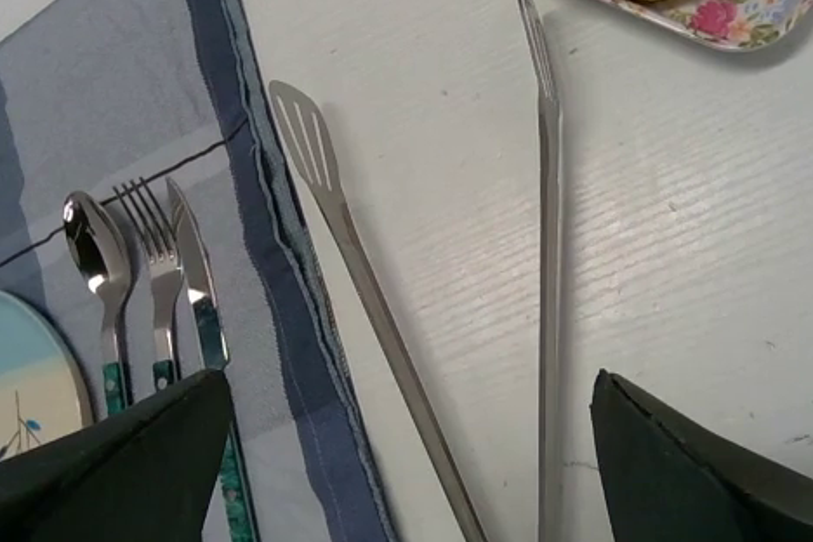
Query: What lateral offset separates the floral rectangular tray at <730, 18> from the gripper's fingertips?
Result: 12.4 cm right
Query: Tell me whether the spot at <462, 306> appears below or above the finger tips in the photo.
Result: above
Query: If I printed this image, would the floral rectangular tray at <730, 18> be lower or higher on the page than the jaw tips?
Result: higher
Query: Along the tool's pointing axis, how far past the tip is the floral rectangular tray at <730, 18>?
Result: 18.5 cm
